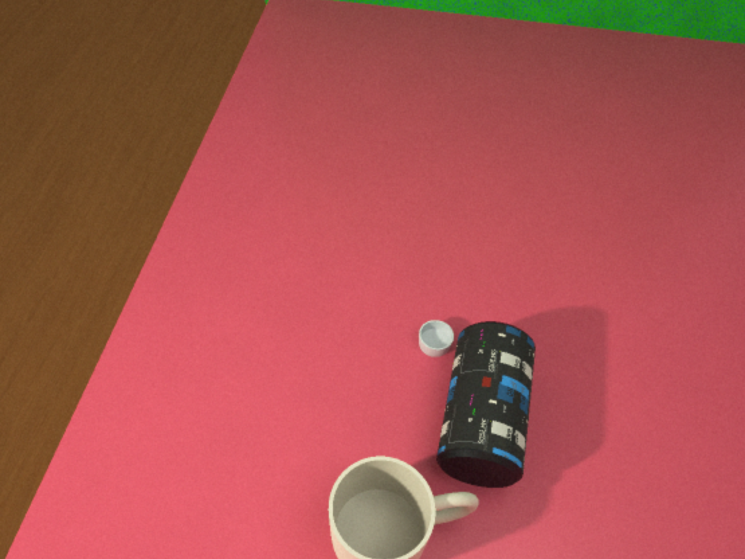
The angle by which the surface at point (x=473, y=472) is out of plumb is 0 deg.
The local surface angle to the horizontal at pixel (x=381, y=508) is 0 deg.
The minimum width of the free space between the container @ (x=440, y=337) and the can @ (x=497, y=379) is 0.8cm.
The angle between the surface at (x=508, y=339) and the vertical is 81 deg.
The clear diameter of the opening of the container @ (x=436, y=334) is 2.9cm.
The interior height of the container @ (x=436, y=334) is 1.2cm.
